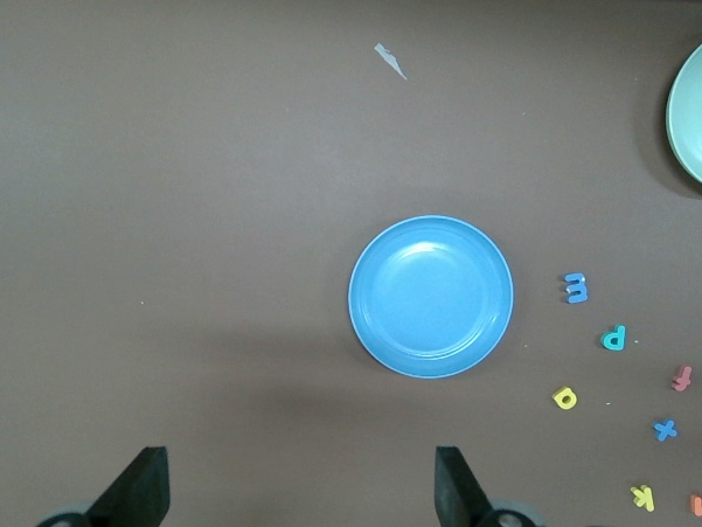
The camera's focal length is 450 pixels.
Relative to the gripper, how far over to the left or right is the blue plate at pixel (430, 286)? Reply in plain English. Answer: For the blue plate at pixel (430, 286): 13.1 centimeters to the right.
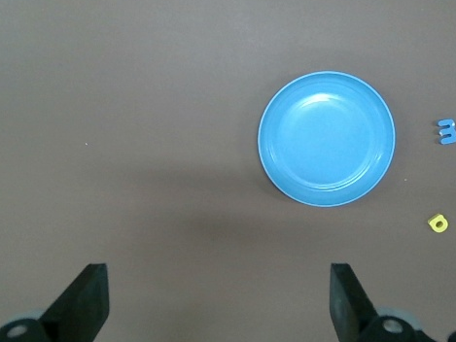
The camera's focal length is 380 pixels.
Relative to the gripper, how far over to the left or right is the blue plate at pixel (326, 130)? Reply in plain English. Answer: For the blue plate at pixel (326, 130): 13.1 centimeters to the right.
